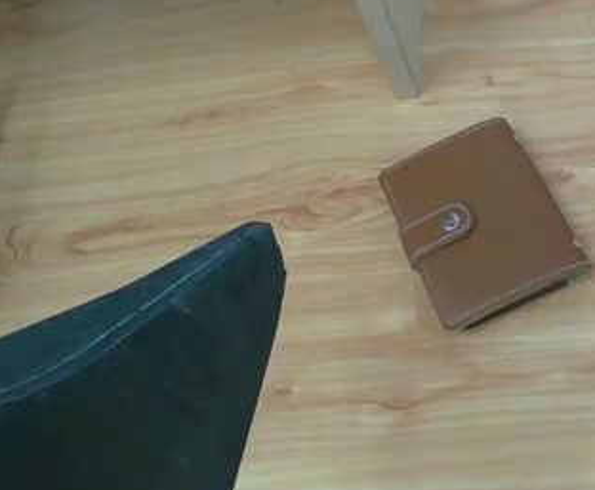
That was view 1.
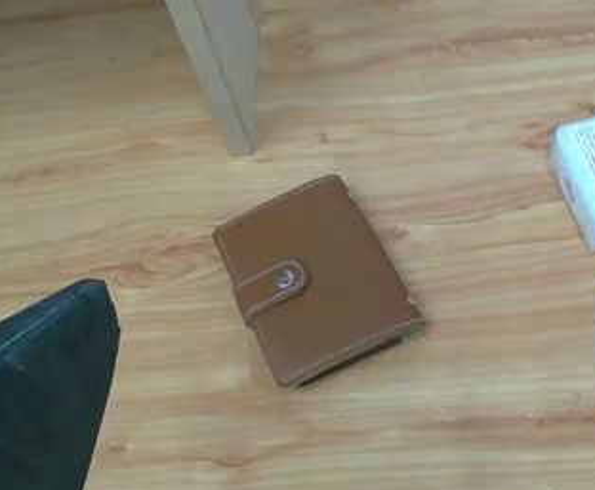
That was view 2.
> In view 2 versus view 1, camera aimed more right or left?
right
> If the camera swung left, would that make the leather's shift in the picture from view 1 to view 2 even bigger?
no
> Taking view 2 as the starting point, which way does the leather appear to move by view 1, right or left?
right
